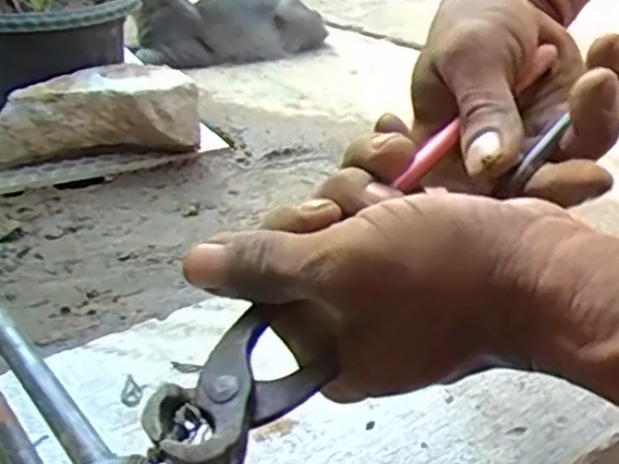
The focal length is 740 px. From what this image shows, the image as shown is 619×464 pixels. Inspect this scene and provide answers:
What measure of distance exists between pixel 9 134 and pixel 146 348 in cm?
49.9

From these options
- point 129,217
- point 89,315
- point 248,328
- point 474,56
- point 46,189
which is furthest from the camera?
point 46,189

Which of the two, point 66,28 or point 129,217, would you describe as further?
point 66,28

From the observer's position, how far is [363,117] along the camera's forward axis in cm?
96.3

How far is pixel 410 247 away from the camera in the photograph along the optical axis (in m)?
0.187

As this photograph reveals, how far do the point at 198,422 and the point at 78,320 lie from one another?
0.370 m

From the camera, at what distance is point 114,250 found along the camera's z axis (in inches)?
25.41

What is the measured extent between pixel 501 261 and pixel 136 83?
0.662 metres

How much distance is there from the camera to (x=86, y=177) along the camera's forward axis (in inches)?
31.72

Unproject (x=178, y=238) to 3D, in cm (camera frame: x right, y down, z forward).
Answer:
(-11.5, 0.6, 65.8)

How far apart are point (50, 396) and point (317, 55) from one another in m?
1.157

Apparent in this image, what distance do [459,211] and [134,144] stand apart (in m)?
0.675

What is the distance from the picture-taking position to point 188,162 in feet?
2.712

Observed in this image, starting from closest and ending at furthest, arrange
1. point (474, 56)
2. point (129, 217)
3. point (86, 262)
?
point (474, 56) < point (86, 262) < point (129, 217)

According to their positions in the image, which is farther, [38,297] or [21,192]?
[21,192]

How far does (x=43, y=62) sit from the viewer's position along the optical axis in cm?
88.9

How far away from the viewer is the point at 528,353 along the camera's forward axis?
18.9 centimetres

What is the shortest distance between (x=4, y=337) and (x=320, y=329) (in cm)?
10.8

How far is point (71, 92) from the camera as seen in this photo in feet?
2.529

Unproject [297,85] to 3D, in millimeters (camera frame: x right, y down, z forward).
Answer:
(-18, -229, 1156)

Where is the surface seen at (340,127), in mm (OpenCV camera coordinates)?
(40, -135, 947)

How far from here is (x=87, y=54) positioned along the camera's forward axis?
87.8 centimetres

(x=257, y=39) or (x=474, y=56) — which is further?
(x=257, y=39)
